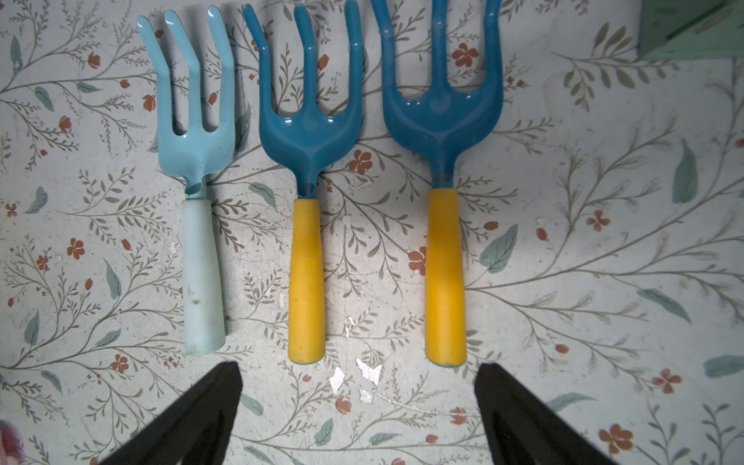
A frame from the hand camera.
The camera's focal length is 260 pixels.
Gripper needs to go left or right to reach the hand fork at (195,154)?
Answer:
left
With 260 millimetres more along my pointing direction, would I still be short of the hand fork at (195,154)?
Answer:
Nope.
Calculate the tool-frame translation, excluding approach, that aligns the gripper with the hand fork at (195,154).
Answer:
124 millimetres to the left, 47 millimetres up.
